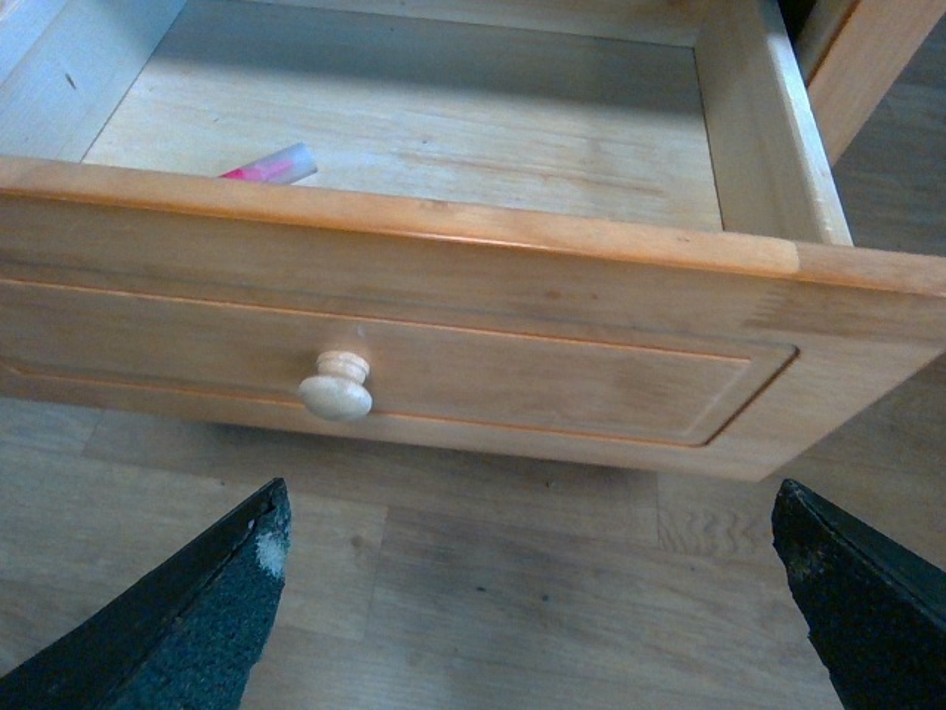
Operator: In image terms, is the round knob located at 336,388 left of the end effector? (Y/N)
Robot: Y
Operator: Tell me how to nudge the arm so it's aiming right at the pink marker located at 265,167. Answer in mm. Roughly is fine.
Robot: 111 to the left, then 8 up
Operator: Is the drawer located at 444,370 to the gripper's left or to its right?
Robot: left
Operator: How far ahead of your fingertips is the drawer located at 444,370, counting only the way the gripper faces (mm)? Roughly is fine.
Robot: 99
